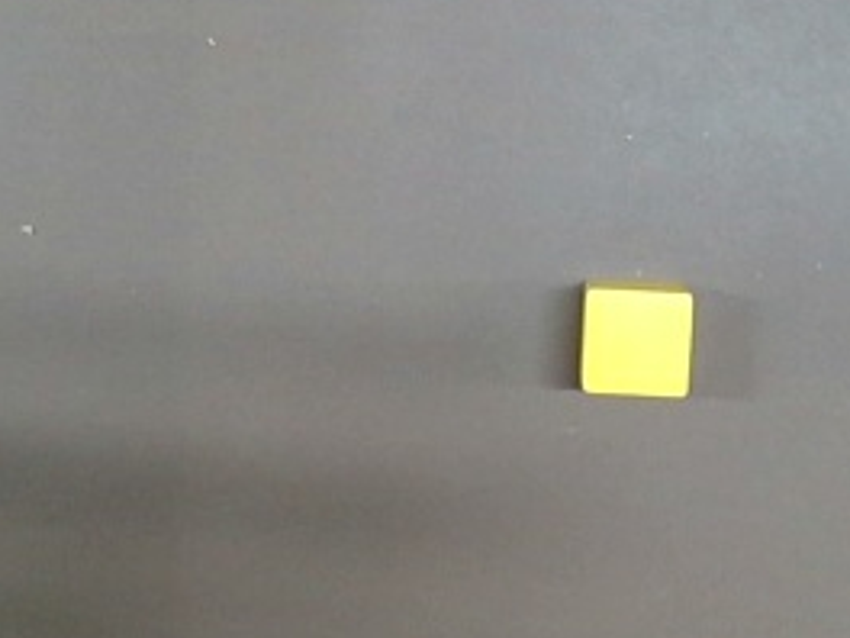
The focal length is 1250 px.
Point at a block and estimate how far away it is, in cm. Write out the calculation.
Position in the image: (635, 327)
Opposite edges: (634, 393), (640, 283)
Size in pixels = sqrt((640 - 634)^2 + (393 - 283)^2) = 110 px
Actual size: about 5.2 cm
Distance = focal length * actual size / size in pixels = 1250 * 5.2 / 110 = 59.1 cm
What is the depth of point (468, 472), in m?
0.643
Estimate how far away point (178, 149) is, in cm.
63.1
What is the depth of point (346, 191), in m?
0.630
